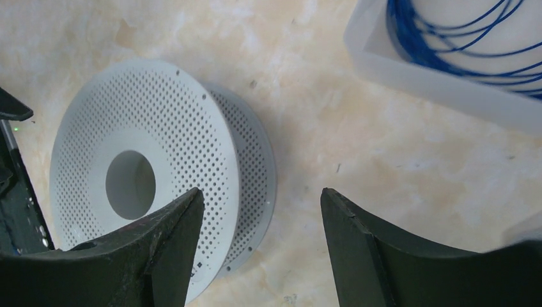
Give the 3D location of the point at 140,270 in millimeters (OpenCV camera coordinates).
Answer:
(-35, 31, 73)

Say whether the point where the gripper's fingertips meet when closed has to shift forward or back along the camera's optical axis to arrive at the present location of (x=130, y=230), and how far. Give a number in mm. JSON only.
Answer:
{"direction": "back", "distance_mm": 61}

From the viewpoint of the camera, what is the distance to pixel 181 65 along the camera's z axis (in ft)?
0.919

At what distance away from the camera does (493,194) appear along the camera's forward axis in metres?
0.181

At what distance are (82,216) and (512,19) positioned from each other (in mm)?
350

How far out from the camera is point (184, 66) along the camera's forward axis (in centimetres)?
27.8

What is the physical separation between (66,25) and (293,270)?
405 mm

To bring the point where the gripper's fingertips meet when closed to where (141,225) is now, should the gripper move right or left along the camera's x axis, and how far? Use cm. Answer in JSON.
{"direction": "left", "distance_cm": 4.0}

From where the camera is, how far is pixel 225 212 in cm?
18.1

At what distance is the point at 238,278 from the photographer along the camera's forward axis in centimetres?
25.2

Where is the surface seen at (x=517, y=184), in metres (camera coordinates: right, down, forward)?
(0.159, 0.019, 0.176)

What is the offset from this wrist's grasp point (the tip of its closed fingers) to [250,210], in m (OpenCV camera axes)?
(-0.014, 0.028, 0.099)

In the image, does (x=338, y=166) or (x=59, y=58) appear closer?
(x=338, y=166)

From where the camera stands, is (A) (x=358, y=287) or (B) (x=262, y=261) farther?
(B) (x=262, y=261)

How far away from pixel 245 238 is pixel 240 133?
9.5 cm

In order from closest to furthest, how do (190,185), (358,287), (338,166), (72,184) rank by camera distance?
(358,287), (190,185), (338,166), (72,184)

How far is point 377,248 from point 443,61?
0.166 metres

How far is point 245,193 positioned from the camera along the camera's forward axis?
25.0 centimetres

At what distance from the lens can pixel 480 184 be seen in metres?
0.183

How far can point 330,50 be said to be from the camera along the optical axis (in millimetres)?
223

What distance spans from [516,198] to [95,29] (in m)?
0.440

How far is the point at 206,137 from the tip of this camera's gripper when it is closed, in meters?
0.063

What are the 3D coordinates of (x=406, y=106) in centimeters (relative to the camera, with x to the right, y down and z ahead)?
(9.9, -3.6, 20.1)

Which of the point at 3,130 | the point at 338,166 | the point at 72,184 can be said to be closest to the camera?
the point at 338,166

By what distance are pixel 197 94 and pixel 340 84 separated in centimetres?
11.1

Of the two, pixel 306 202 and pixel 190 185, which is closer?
pixel 190 185

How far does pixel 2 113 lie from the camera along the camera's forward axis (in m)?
0.175
